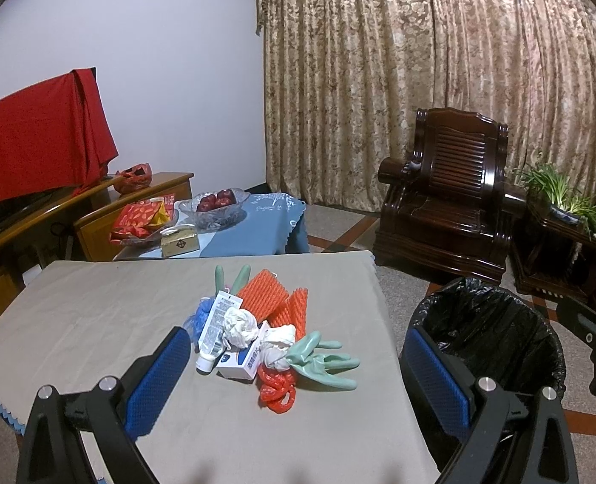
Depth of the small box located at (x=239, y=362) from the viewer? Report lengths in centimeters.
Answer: roughly 34.6 centimeters
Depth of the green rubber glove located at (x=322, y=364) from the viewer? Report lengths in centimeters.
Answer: roughly 34.3 centimeters
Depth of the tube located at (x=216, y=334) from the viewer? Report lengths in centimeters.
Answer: roughly 38.6 centimeters
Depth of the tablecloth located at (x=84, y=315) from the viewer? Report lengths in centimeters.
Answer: roughly 48.4 centimeters
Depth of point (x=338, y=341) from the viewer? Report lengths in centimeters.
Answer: roughly 42.5 centimeters
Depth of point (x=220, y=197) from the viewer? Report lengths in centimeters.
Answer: roughly 91.8 centimeters
